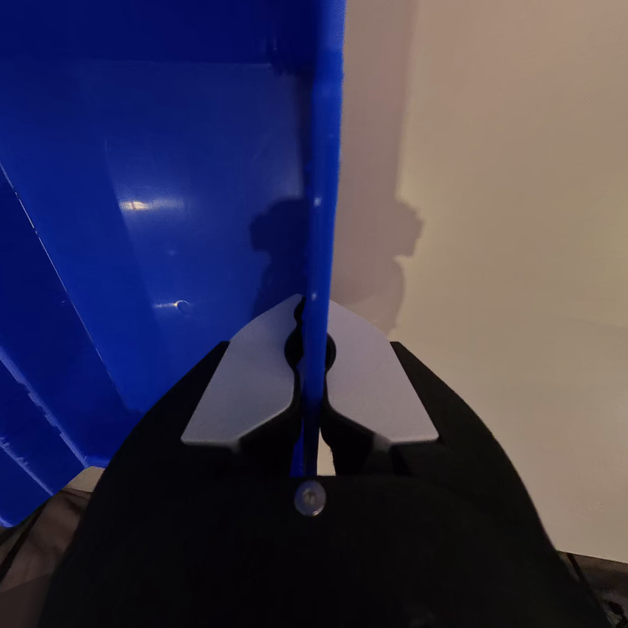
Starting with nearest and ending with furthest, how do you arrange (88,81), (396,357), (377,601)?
(377,601) < (396,357) < (88,81)

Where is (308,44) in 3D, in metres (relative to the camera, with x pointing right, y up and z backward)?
(-0.002, 0.102, -0.100)

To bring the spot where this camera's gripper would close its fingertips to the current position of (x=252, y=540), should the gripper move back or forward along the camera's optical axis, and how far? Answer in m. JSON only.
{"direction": "back", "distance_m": 0.101}

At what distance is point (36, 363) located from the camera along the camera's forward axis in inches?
7.24

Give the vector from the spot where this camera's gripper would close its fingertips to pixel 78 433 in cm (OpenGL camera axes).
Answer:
(-19.5, -10.6, -7.4)

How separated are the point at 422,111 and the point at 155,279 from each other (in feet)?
0.604

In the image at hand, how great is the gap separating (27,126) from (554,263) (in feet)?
0.982

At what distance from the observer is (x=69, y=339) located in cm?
20.3

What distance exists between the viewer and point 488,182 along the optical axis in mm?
130

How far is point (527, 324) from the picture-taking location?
16.6cm

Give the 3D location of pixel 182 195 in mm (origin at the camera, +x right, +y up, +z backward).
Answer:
(-76, 68, -152)

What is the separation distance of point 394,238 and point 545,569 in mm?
136

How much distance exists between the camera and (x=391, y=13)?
0.104 metres

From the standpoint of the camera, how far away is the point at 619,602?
1.902 meters

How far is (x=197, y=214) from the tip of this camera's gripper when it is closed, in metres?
0.087

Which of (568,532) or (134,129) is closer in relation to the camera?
(134,129)

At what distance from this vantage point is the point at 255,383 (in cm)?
8.0

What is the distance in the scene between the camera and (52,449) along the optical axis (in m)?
0.203

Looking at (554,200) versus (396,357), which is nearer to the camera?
(396,357)

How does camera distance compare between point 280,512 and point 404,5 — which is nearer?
point 280,512

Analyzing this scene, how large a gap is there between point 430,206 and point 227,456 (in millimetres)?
144

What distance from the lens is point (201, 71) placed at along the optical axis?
120 millimetres

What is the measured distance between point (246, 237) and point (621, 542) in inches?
20.76

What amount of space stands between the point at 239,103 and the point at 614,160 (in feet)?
0.570

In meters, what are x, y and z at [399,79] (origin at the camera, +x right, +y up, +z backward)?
(0.037, 0.102, -0.114)

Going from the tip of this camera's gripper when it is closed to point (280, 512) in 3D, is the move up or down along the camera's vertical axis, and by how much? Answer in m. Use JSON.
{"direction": "down", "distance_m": 0.043}

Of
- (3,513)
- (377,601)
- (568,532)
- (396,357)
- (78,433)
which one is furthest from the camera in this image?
(568,532)
